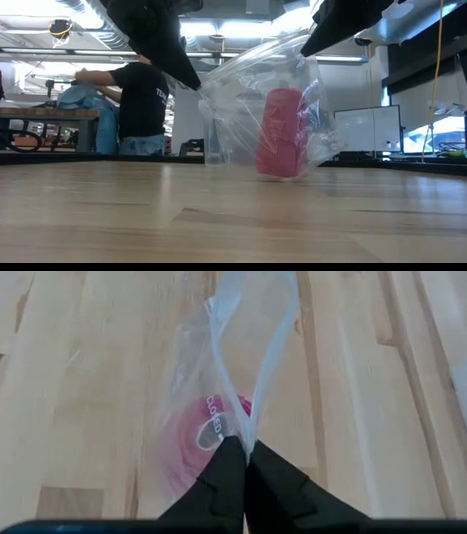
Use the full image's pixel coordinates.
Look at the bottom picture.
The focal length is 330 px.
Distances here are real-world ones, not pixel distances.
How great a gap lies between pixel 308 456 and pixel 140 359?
170 millimetres

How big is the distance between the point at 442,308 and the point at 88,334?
0.411 meters

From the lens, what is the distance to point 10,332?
10.28 inches

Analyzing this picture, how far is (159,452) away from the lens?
25.9 centimetres

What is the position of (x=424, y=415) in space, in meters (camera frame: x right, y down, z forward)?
(0.193, 0.013, 0.347)

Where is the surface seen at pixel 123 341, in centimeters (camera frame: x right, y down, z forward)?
(-9.8, -5.4, 28.7)

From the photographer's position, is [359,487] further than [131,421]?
Yes

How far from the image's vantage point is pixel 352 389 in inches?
13.18

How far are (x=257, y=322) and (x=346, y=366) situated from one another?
0.334 ft

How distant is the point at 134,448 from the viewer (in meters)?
0.254

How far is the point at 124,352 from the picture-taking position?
0.284 metres

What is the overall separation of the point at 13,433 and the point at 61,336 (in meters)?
0.090

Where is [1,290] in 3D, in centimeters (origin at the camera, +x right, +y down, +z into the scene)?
(-20.4, -9.9, 27.3)

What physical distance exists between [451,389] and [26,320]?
1.405 feet

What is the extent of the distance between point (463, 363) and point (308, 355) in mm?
182

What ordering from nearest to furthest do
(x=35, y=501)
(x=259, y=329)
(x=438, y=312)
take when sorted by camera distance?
1. (x=35, y=501)
2. (x=259, y=329)
3. (x=438, y=312)

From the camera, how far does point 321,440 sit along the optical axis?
303mm

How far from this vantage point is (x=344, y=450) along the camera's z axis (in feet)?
1.002

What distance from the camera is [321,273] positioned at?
1.274ft

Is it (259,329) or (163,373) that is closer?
(163,373)

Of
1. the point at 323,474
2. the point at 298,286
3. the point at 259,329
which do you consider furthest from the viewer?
the point at 298,286

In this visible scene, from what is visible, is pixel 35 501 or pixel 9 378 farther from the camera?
pixel 9 378

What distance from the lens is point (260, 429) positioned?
0.291m
